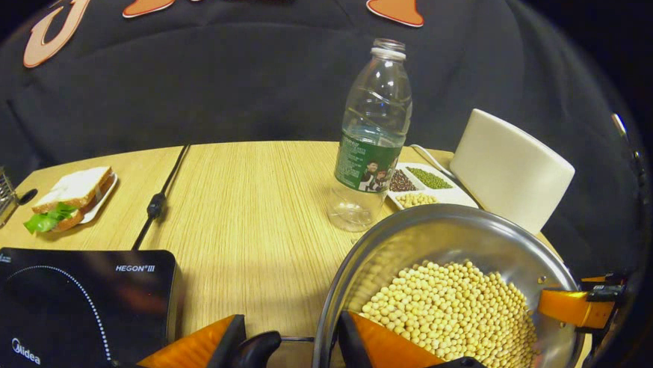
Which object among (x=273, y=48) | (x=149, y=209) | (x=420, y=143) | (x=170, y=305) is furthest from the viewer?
(x=420, y=143)

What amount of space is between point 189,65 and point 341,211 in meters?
0.405

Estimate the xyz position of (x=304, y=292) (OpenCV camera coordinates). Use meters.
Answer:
(-0.016, 0.101, 0.178)

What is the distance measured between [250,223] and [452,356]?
0.244 meters

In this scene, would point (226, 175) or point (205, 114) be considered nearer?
point (226, 175)

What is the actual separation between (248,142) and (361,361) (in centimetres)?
41.9

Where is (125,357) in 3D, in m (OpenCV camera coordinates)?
(-0.108, 0.107, 0.060)

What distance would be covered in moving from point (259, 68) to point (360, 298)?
1.418 feet

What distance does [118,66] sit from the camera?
287mm

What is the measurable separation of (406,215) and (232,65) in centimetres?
40.7

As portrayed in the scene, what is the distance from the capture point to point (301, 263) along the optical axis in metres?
0.205

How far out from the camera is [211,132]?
1.416 ft

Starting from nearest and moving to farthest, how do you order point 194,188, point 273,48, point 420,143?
point 194,188 → point 273,48 → point 420,143

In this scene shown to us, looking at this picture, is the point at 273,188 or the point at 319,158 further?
the point at 319,158

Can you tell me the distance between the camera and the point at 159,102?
36.5cm

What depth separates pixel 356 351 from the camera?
0.278 ft

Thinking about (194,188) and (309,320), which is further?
(194,188)

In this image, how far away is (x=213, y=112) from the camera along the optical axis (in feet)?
1.350

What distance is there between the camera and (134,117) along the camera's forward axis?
14.26 inches

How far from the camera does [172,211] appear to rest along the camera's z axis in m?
0.232

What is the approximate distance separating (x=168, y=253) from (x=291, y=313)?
109 millimetres

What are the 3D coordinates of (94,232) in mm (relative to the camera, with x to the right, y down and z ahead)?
(-263, 53, 171)

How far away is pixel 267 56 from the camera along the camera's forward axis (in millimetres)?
372
